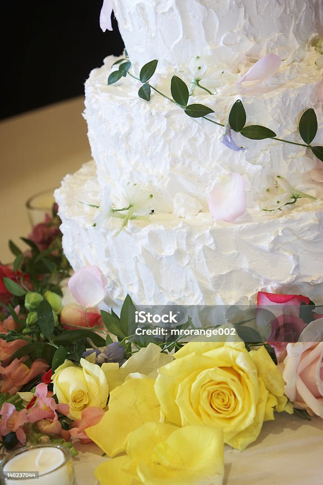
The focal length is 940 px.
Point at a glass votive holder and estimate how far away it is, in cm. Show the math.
Location: (40, 206)
Edge pixels: (30, 223), (50, 188)
Span in the image = √((50 - 30)² + (223 - 188)²) = 40 px
Real span ≈ 4.3 cm
Distance = focal length · real span / span in the image = 940 · 4.3 / 40 = 101.0 cm
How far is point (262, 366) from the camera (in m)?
0.632
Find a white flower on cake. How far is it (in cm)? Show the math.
Location: (126, 205)
Edge pixels: (94, 219), (152, 196)
Span in the image = √((152 - 94)² + (219 - 196)²) = 62 px
Real span ≈ 4.5 cm
Distance = focal length · real span / span in the image = 940 · 4.5 / 62 = 68.2 cm
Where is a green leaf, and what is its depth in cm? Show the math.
Location: (78, 336)
Edge pixels: (55, 336), (103, 338)
Span in the image = √((103 - 55)² + (338 - 336)²) = 48 px
Real span ≈ 3.7 cm
Distance = focal length · real span / span in the image = 940 · 3.7 / 48 = 72.5 cm
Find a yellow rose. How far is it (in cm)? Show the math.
Location: (218, 390)
Edge pixels: (159, 370), (272, 407)
Span in the image = √((272 - 159)² + (407 - 370)²) = 119 px
Real span ≈ 7.9 cm
Distance = focal length · real span / span in the image = 940 · 7.9 / 119 = 62.4 cm
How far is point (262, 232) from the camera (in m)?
0.648
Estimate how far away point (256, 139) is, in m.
0.649
